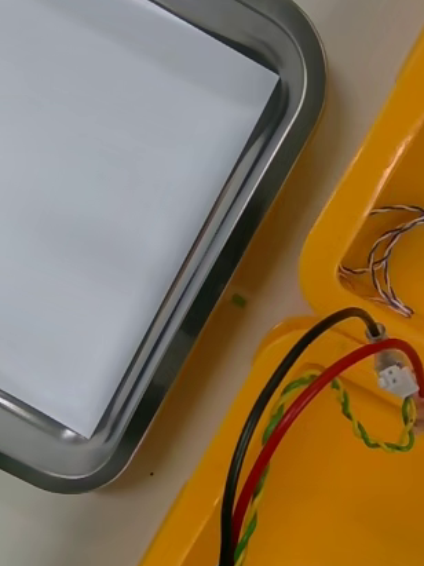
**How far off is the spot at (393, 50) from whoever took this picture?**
Approximately 265 millimeters.

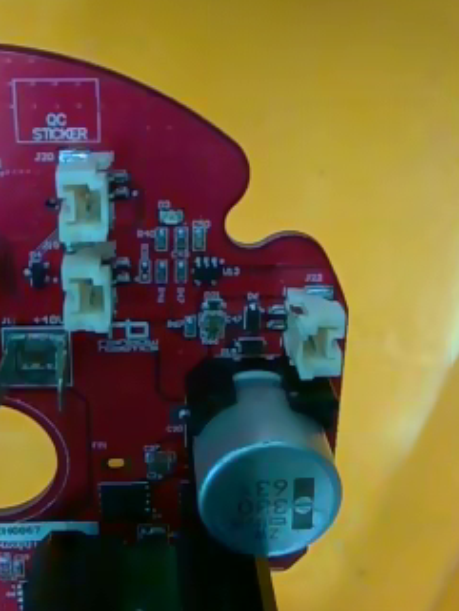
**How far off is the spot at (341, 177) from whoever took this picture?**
Approximately 243 millimeters.

